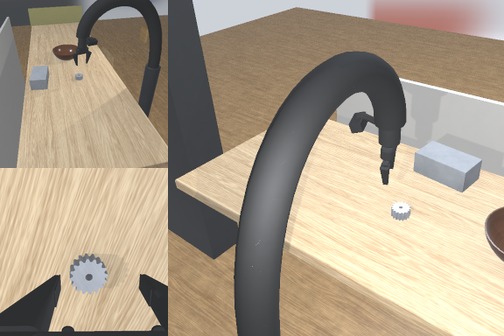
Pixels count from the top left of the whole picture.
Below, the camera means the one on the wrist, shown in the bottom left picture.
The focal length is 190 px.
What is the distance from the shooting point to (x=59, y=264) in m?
0.245

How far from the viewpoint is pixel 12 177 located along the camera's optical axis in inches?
8.39

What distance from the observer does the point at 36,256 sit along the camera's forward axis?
240mm

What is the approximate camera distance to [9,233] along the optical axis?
0.230m

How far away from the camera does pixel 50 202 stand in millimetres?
223

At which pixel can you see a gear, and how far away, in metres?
[86,269], 0.225 metres

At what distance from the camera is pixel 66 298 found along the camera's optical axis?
0.851 ft

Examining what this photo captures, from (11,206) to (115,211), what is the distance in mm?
120

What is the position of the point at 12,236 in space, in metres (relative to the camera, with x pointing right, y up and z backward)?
(-0.084, 0.018, -0.231)

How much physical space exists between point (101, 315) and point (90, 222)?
0.131 meters

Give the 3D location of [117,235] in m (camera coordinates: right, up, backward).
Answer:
(0.042, 0.020, -0.240)

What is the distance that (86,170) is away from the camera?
216mm

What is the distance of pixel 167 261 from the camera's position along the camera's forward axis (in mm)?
254

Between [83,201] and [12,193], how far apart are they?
80mm
